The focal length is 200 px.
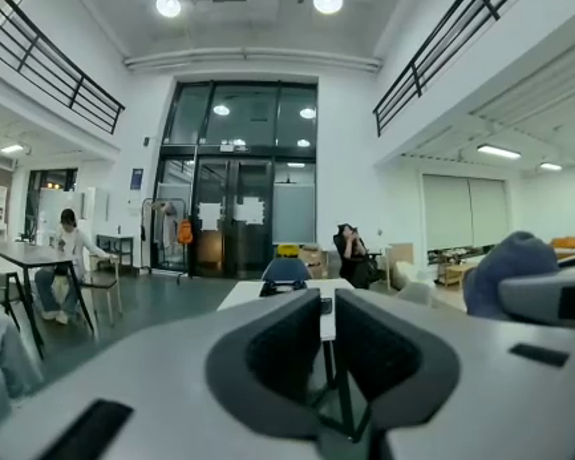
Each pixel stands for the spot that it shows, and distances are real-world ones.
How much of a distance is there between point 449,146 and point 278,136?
11.765 feet

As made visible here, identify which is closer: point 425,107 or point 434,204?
point 425,107

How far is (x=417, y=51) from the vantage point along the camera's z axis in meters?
1.83

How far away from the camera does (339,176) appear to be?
12.251ft

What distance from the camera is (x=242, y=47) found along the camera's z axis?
3123 millimetres

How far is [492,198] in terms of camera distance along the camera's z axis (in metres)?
3.71

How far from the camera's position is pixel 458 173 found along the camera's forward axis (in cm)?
363.6

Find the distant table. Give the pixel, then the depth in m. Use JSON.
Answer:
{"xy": [254, 293], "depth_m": 1.132}

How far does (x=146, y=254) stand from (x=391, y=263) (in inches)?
192.60

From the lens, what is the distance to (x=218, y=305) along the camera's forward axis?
285.9 centimetres

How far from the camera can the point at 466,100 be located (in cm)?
126.5

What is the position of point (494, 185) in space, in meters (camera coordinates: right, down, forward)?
(5.716, -0.987, 3.686)

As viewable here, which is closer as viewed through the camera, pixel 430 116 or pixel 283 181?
pixel 430 116

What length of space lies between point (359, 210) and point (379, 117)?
210.2cm

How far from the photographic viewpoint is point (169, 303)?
2.70 meters

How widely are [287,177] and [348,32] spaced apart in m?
3.73

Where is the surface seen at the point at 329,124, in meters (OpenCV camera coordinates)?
(0.837, -2.190, 3.712)

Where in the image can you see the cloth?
[510, 263]
